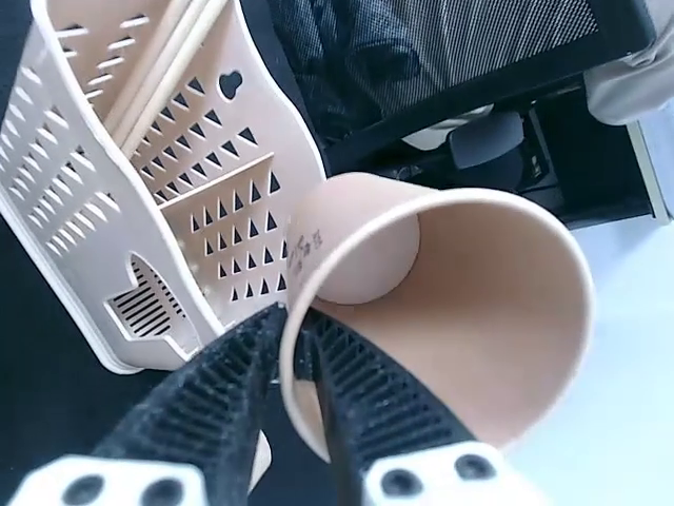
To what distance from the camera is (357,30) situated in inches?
23.13

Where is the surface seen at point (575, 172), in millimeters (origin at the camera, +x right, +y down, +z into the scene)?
(590, -179, 1163)

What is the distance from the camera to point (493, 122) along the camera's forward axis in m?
0.801

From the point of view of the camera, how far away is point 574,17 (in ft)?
1.405

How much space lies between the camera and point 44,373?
0.836ft

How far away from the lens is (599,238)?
4.236ft

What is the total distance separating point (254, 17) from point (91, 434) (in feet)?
1.056

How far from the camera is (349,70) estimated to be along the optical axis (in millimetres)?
627

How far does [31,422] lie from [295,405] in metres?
0.197

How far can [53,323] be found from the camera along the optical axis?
0.858ft

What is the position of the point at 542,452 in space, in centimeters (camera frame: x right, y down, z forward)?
(39.5, 38.6, 89.9)

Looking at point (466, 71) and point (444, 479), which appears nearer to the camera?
point (444, 479)

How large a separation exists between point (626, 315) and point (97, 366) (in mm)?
1245

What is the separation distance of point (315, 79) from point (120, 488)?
64.1 cm

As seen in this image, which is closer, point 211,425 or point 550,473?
point 211,425

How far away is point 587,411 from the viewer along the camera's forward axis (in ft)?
3.124

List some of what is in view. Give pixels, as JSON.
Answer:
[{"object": "cup", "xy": [475, 307]}, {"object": "basket", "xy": [158, 190]}]
